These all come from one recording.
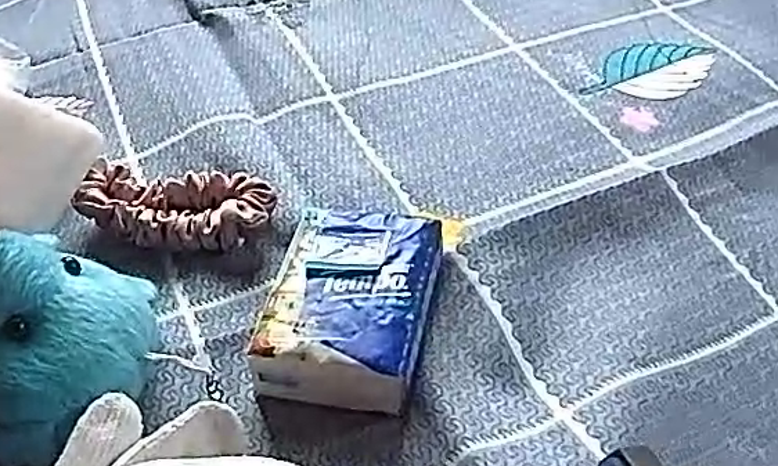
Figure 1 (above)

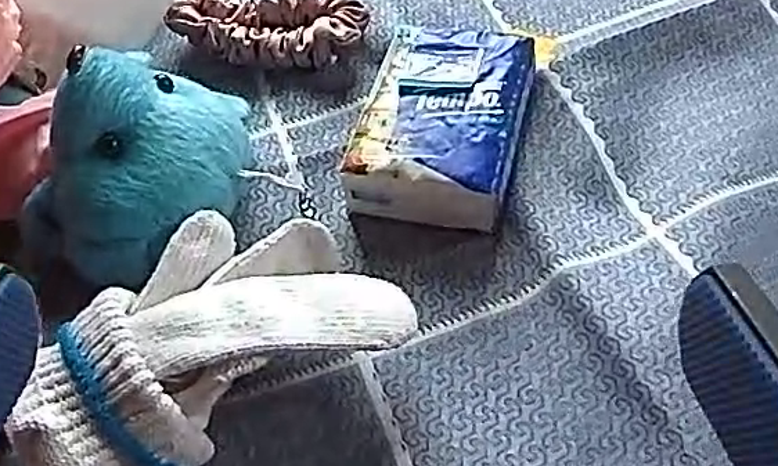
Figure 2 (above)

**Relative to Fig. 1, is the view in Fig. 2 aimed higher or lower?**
lower

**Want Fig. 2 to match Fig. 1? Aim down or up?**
up

